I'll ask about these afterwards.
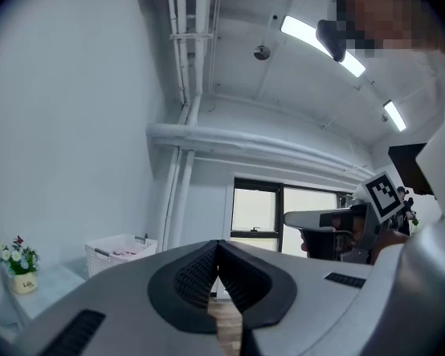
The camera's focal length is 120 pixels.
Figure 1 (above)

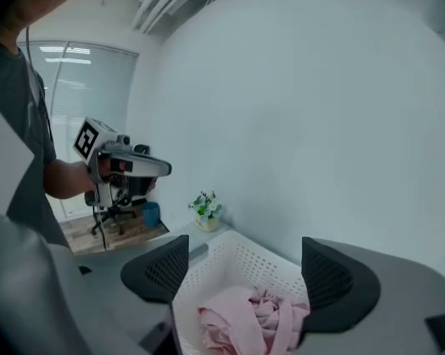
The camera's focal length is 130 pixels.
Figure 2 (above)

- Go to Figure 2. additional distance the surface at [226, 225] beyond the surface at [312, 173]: 0.30 m
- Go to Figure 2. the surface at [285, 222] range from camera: 0.47 m
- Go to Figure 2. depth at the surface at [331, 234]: 0.35 m
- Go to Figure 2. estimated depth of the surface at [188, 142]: 0.83 m
